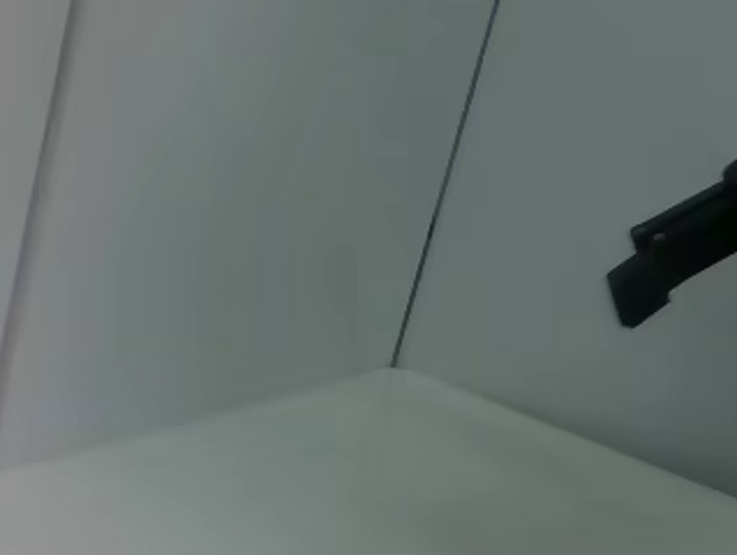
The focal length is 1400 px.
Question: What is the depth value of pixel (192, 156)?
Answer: Approx. 67cm

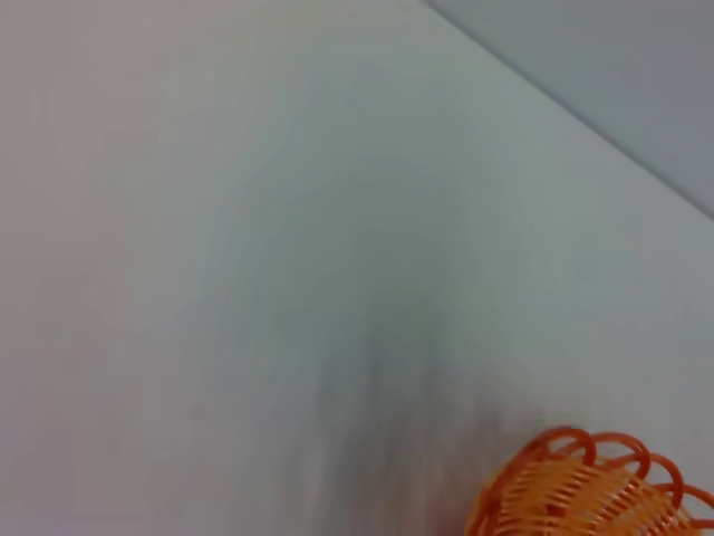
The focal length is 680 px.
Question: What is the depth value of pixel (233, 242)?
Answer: Approx. 22cm

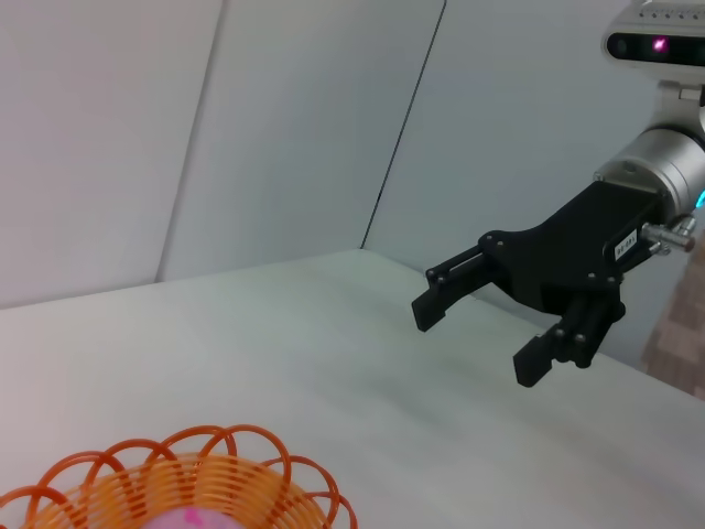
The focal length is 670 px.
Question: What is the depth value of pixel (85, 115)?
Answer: Approx. 45cm

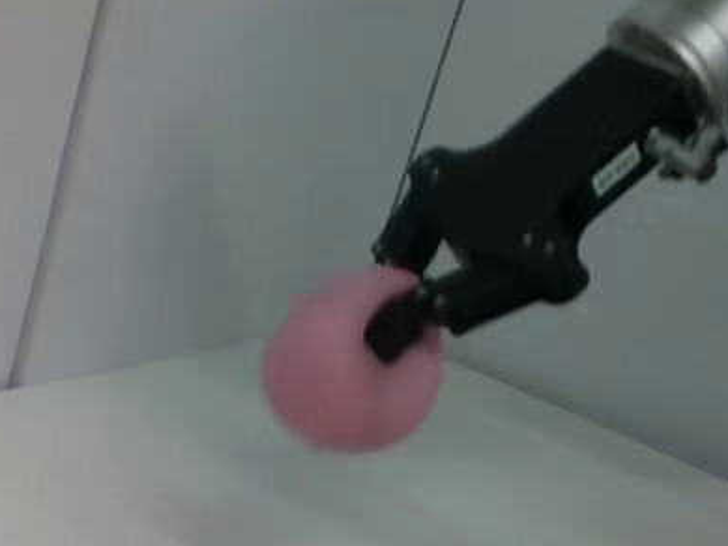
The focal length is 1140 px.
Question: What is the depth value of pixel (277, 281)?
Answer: Approx. 80cm

